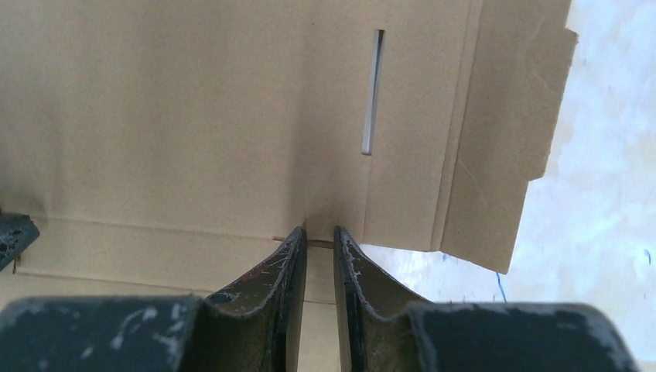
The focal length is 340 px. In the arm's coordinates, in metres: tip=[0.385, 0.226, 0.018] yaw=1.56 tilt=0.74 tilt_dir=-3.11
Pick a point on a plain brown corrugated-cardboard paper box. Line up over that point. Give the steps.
Plain brown corrugated-cardboard paper box: at (183, 106)
Spot straight below the gripper: (319, 232)
Offset right in the picture ≈ -0.059 m
Offset up in the picture ≈ 0.056 m
Picture right, in the arm's axes = (cos(yaw), sin(yaw)) = (cos(1.56), sin(1.56)) = (0.011, 1.000)
Picture up, in the arm's axes = (-sin(yaw), cos(yaw)) = (-1.000, 0.011)
Move = offset right × picture right + offset up × picture up = -0.059 × (0.011, 1.000) + 0.056 × (-1.000, 0.011) = (-0.057, -0.058) m
Goal = tip + move = (0.385, 0.226) + (-0.057, -0.058) = (0.328, 0.168) m
Length of the move = √((-0.057)² + (-0.058)²) = 0.081 m
Lined up before moving (within 0.02 m)? 0.081 ≥ 0.02, so no
